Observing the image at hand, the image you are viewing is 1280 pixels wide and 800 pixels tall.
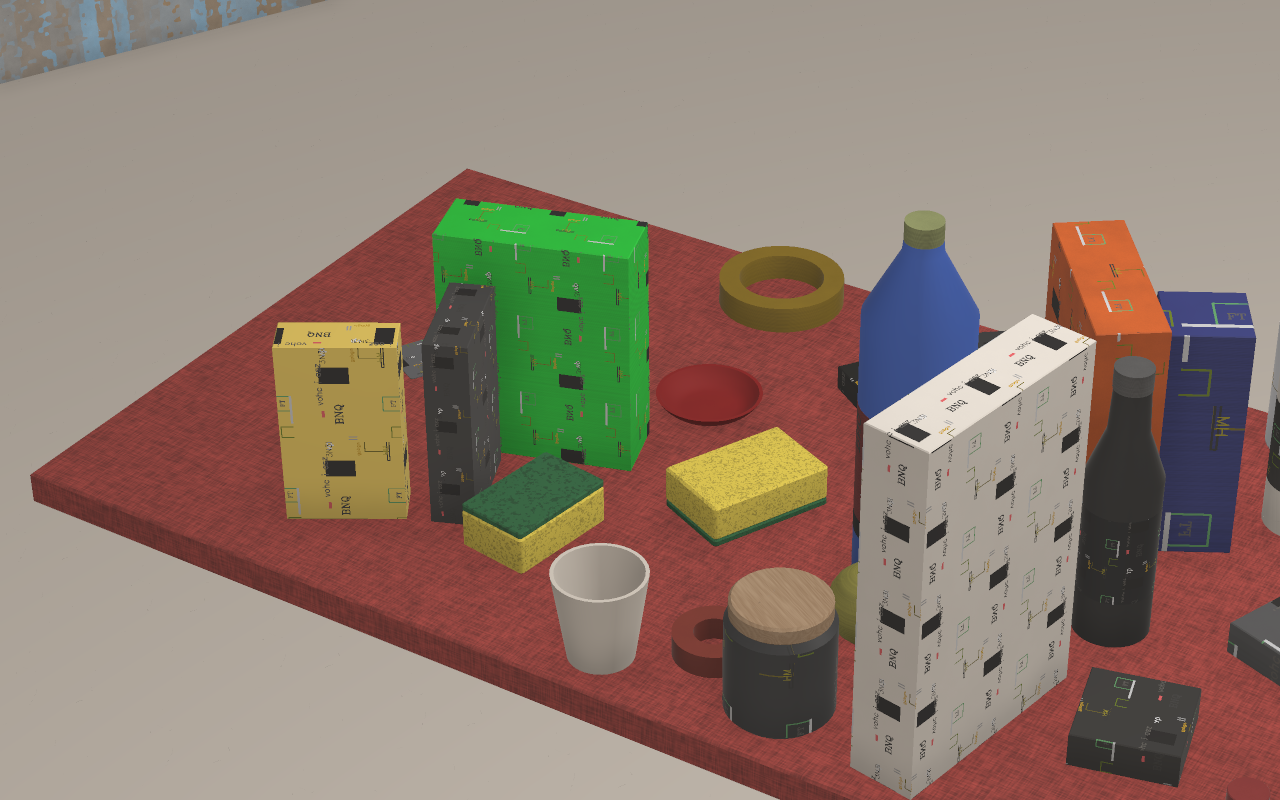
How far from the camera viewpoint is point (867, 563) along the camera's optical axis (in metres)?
2.008

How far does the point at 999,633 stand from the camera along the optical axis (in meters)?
2.089

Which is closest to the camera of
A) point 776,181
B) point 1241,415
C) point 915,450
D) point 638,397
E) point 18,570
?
point 915,450

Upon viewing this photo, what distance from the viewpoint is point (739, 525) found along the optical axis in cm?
234.3

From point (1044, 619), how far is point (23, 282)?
2.599 m

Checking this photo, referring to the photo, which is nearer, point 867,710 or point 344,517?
point 867,710

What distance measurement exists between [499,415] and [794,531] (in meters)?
0.268

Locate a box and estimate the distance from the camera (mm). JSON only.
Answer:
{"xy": [342, 420], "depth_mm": 2324}

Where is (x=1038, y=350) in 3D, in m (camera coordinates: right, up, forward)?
(0.273, 0.034, 2.026)

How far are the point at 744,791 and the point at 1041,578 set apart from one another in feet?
4.467

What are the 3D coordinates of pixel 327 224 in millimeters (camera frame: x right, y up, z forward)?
(-481, 270, 4549)

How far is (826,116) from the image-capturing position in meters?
4.839

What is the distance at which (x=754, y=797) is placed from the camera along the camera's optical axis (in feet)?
11.184

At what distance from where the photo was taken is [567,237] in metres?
2.349

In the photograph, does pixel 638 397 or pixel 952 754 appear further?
pixel 638 397

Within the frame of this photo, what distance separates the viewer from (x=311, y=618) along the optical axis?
12.151 feet

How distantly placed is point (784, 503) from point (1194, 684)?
0.365 meters

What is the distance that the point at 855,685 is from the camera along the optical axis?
81.49 inches
